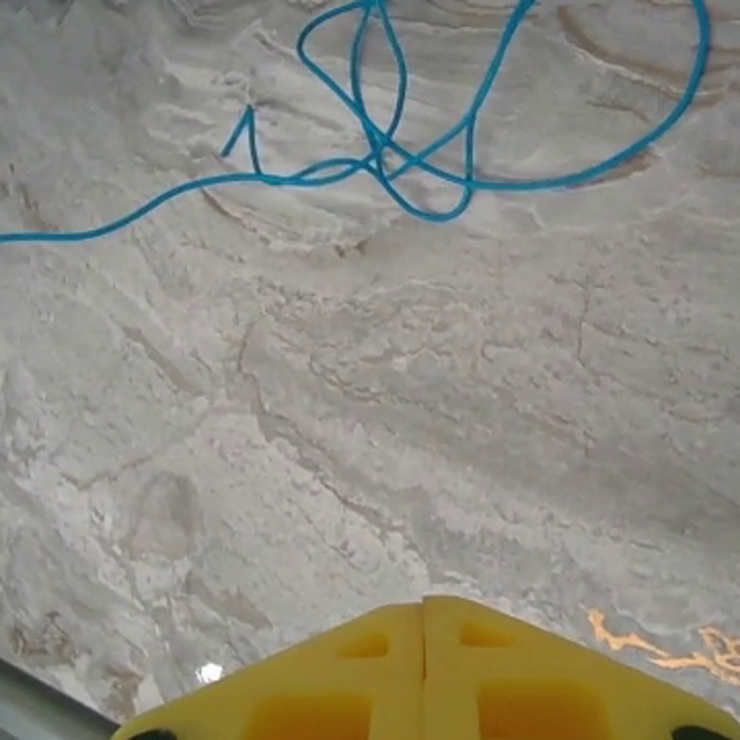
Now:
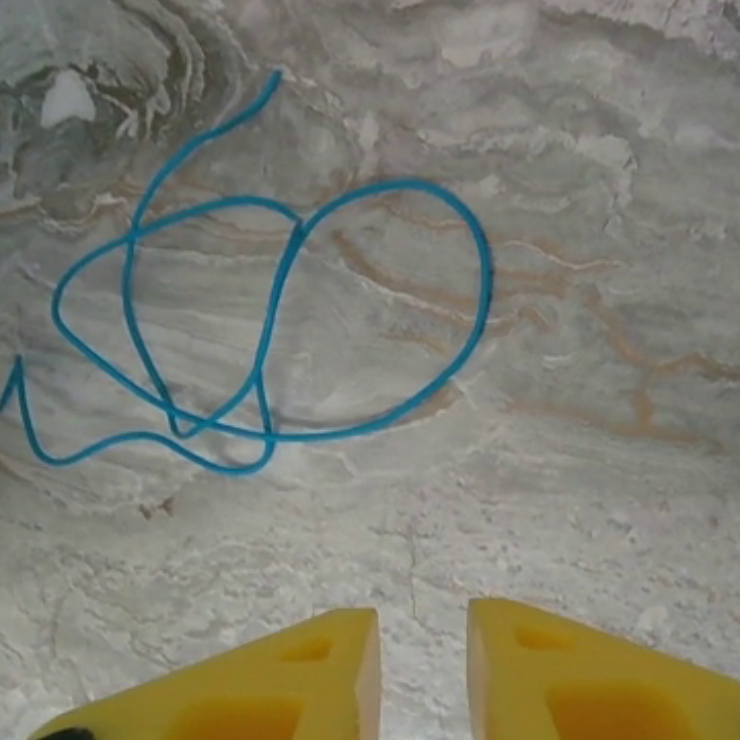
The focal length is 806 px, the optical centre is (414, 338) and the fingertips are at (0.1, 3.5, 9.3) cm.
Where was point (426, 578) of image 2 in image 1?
[595, 324]
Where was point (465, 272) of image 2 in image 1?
[682, 47]
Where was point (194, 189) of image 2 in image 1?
out of view
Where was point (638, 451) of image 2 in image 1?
out of view
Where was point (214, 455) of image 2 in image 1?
[413, 201]
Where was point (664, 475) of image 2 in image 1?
out of view
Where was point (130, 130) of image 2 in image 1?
out of view
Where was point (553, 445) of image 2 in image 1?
out of view
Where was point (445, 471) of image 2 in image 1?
[630, 228]
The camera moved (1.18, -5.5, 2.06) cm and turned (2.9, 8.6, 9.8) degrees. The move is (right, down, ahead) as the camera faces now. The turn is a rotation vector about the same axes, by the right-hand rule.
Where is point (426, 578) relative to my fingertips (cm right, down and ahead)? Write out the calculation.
Same point in image 1: (595, 324)
Lens distortion: small
Without the rotation = (595, 324) rotated by (-2.9, -8.6, -9.8) degrees = (470, 345)
Disparity in y = 345 − 578 = -233 px
Pixels from centre = 345 − 338 = 7 px
Depth = (focal length × move down − pixels from centre × move ahead) ÷ disparity = (806 × (-5.5) − 7 × 2.06) ÷ (-233) = (-4433 − 14.42) ÷ (-233) = -4447.42 ÷ (-233) = 19.1 cm
Right of the camera = (x − centre x) × depth ÷ focal length = (426 − 414) × 19.1 ÷ 806 = 0.3 cm
Down from the camera = (y − centre y) × depth ÷ focal length = (578 − 338) × 19.1 ÷ 806 = 5.7 cm
From the fingertips = (right, down, depth) − fingertips = (0.3, 5.7, 19.1) − (0.1, 3.5, 9.3) = (0.2, 2.2, 9.8) cm
Is that point where the fingertips would close? no
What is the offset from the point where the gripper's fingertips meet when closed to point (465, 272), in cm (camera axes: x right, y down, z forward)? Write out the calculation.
Same point in image 1: (682, 47)
Lens distortion: small
Without the rotation = (682, 47) rotated by (-2.9, -8.6, -9.8) degrees = (504, 72)
Disparity in y = 72 − 272 = -200 px
Pixels from centre = 72 − 338 = -266 px
Depth = (focal length × move down − pixels from centre × move ahead) ÷ disparity = (806 × (-5.5) − (-266) × 2.06) ÷ (-200) = (-4433 − (-547.96)) ÷ (-200) = -3885.04 ÷ (-200) = 19.4 cm
Right of the camera = (x − centre x) × depth ÷ focal length = (465 − 414) × 19.4 ÷ 806 = 1.2 cm
Down from the camera = (y − centre y) × depth ÷ focal length = (272 − 338) × 19.4 ÷ 806 = -1.6 cm
From the fingertips = (right, down, depth) − fingertips = (1.2, -1.6, 19.4) − (0.1, 3.5, 9.3) = (1.1, -5.1, 10.1) cm
Is that point where the fingertips would close? no
